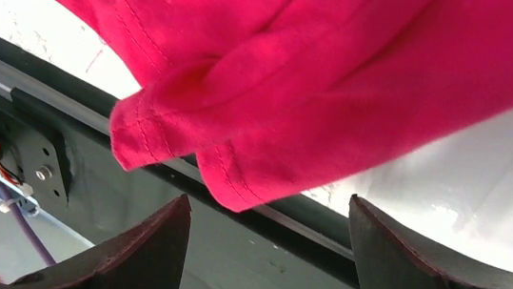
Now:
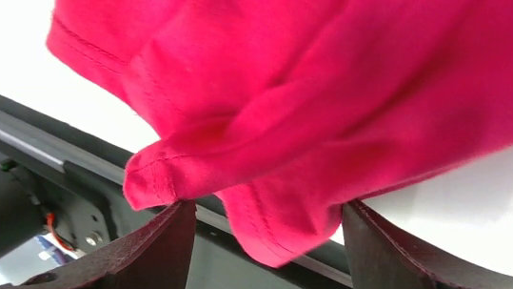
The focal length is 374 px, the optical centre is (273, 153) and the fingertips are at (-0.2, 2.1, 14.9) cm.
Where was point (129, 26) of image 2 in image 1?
out of view
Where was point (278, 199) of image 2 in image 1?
[254, 147]
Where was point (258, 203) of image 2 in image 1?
[231, 149]
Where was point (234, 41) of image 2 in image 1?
out of view
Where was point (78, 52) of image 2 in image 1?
out of view
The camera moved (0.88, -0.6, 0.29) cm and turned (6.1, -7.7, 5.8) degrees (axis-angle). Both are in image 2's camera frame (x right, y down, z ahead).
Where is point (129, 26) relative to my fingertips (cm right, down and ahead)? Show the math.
In image 1: out of view, so can't triangulate
Depth ≈ 15.6 cm
Right of the camera = (x - centre x) × depth / focal length = (129 - 273) × 15.6 / 374 = -6.0 cm
Down from the camera = (y - centre y) × depth / focal length = (26 - 153) × 15.6 / 374 = -5.3 cm
Offset = (right, down, depth) - fingertips = (-6.0, -5.3, 15.6) - (-0.2, 2.1, 14.9) = (-5.8, -7.4, 0.7) cm
Between the fingers? no
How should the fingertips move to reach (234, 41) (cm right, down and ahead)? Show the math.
In image 1: out of view, so can't triangulate
Depth ≈ 13.0 cm
Right of the camera = (x - centre x) × depth / focal length = (234 - 273) × 13.0 / 374 = -1.4 cm
Down from the camera = (y - centre y) × depth / focal length = (41 - 153) × 13.0 / 374 = -3.9 cm
Offset = (right, down, depth) - fingertips = (-1.4, -3.9, 13.0) - (-0.2, 2.1, 14.9) = (-1.2, -6.0, -1.9) cm
Between the fingers? no
